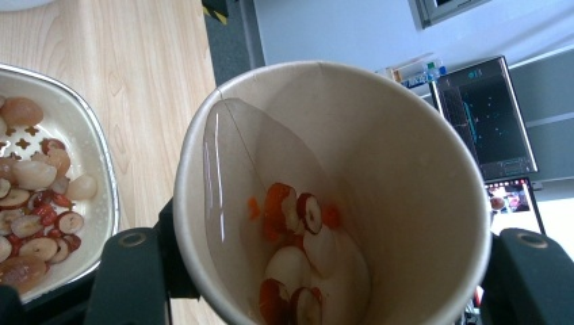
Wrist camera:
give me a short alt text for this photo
a robot gripper around a paper cup with red and white food pieces in it, beside a basket of similar pieces.
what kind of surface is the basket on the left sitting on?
a light wood-grain tabletop
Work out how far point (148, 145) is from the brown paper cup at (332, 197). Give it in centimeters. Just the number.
32.4
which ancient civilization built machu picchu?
the inca
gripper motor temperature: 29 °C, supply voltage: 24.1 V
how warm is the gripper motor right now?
29 °C
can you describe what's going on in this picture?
a dark gripper is around a pale paper cup, seen from above, with some red and whitish food pieces and what looks like clear liquid inside. to the left there's a light basket holding more of the same sort of pieces on a wooden surface. a monitor with a dark screen and another lit screen are off to the right.
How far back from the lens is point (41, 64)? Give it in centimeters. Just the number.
30.4
